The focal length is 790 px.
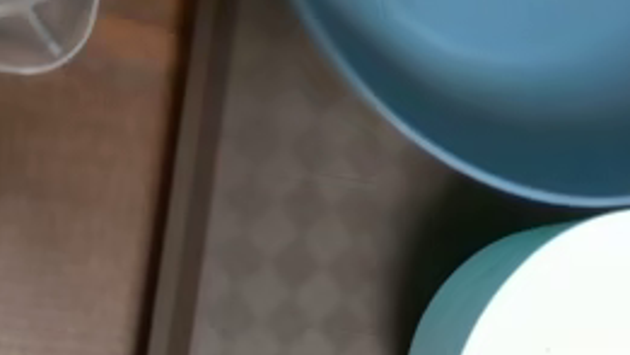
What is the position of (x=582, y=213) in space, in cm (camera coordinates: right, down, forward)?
(8.6, 1.2, 26.8)

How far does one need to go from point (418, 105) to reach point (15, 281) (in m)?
0.122

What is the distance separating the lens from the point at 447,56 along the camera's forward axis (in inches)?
9.89

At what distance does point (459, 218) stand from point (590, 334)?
0.055 meters

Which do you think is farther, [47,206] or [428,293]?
[428,293]

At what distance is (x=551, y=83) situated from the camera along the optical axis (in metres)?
0.261

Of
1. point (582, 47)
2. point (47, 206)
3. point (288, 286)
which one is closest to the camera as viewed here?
point (47, 206)

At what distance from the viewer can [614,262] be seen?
0.251 metres

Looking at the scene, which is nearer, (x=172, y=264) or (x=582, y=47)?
(x=172, y=264)

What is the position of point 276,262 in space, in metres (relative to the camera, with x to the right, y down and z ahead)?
(-0.012, 0.025, 0.236)

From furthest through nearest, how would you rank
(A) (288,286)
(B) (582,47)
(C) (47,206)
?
(B) (582,47)
(A) (288,286)
(C) (47,206)

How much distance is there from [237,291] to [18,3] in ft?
0.336

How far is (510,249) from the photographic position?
0.770ft

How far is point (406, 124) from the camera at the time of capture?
0.197 meters

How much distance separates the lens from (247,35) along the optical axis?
229 mm

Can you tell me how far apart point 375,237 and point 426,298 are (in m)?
0.026

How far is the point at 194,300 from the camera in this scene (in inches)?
8.92

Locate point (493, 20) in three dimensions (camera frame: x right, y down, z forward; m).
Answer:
(0.056, -0.050, 0.257)

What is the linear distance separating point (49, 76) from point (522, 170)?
0.132 metres

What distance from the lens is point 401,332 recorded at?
252mm

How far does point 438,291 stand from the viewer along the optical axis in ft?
0.839

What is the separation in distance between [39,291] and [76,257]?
0.013 m

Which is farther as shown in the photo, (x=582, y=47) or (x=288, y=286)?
(x=582, y=47)
